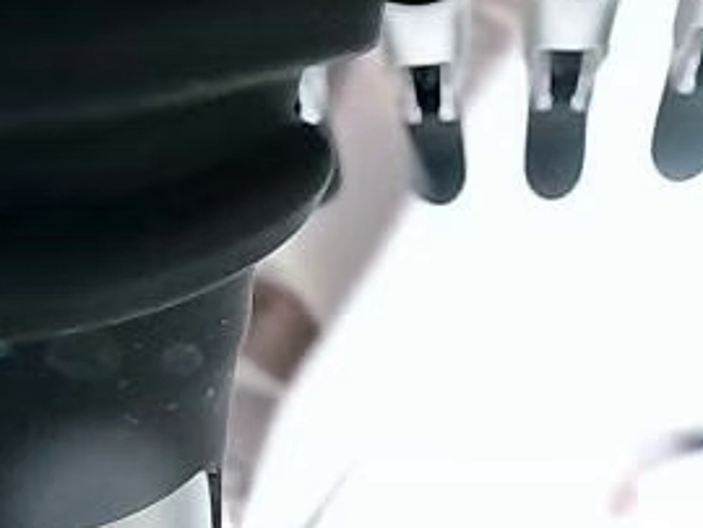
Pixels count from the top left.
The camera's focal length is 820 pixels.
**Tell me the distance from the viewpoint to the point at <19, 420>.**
Its depth is about 6.5 centimetres.

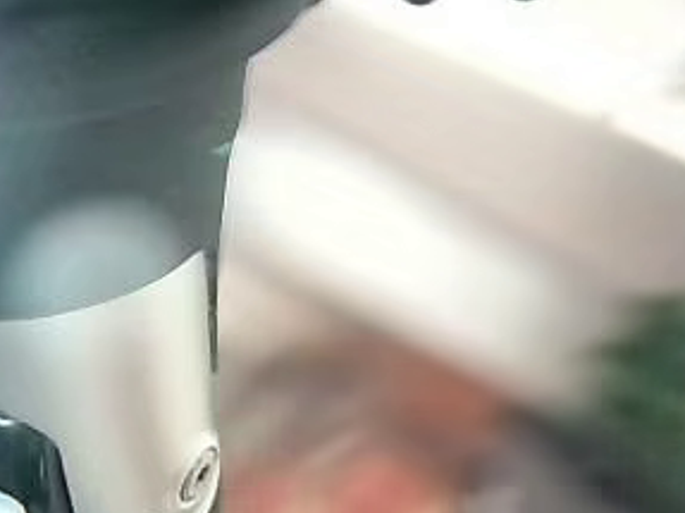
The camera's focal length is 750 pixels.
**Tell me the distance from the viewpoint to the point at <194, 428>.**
Its depth is about 10.1 centimetres.

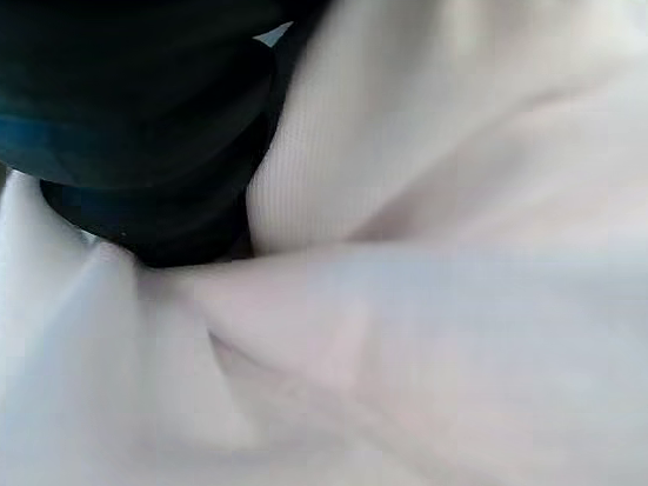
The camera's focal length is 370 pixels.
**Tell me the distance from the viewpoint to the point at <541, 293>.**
Its depth is about 7.3 centimetres.

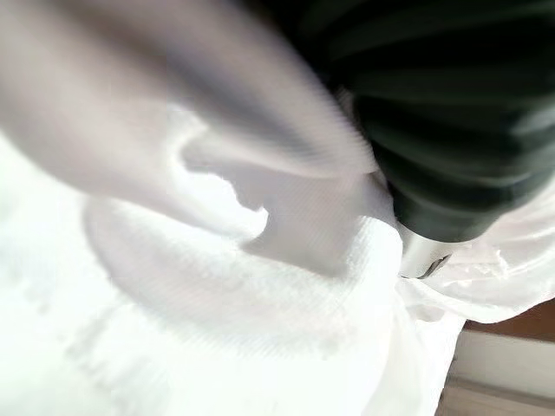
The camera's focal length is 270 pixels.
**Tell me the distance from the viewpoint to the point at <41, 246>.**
Its depth is about 6.2 centimetres.

